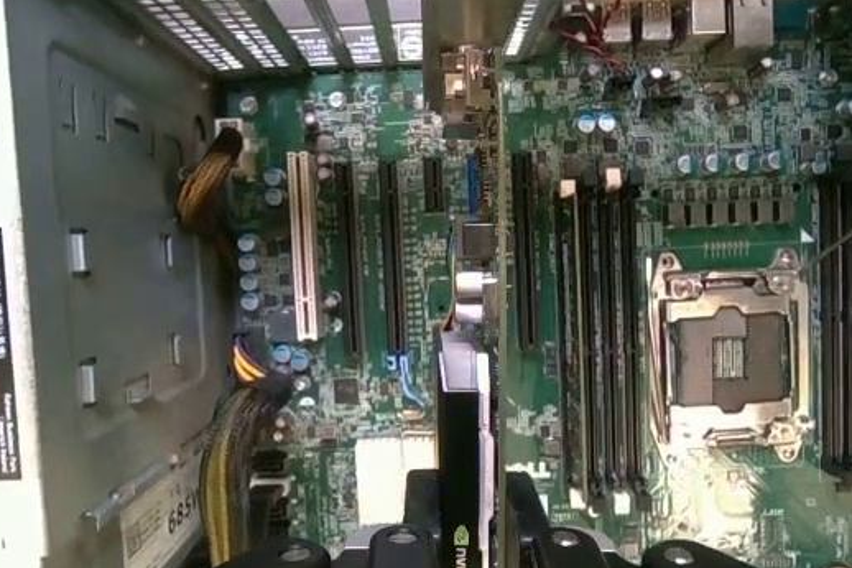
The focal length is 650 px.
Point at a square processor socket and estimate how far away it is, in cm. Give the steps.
Pixel: (731, 330)
Endpoints: (728, 270), (733, 445)
Size in pixels = √((733 − 728)² + (445 − 270)²) = 175 px
Actual size ≈ 8.2 cm
Depth = focal length × actual size ÷ size in pixels = 650 × 8.2 ÷ 175 = 30.5 cm
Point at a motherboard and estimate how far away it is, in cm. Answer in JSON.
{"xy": [694, 316], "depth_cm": 30.3}
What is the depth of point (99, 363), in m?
0.196
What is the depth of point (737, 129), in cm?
29.9
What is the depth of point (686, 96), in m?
0.299
